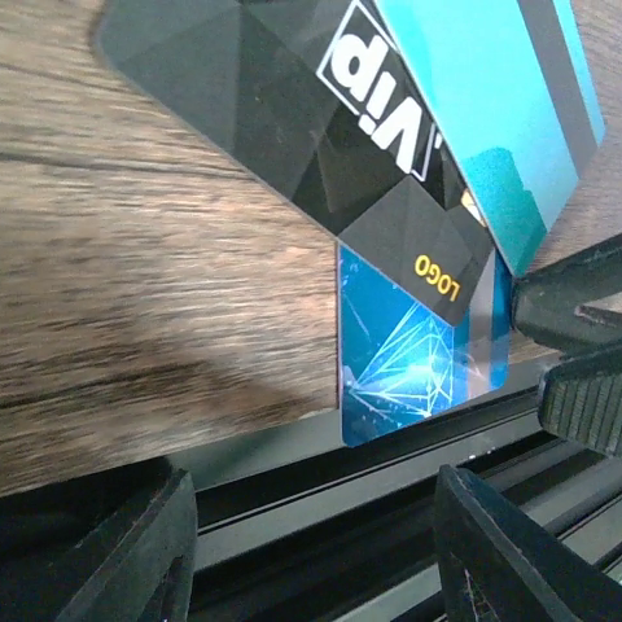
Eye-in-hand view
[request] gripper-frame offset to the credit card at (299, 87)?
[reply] left by 2 millimetres, up by 71 millimetres, forward by 13 millimetres
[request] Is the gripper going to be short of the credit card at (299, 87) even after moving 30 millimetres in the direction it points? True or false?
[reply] false
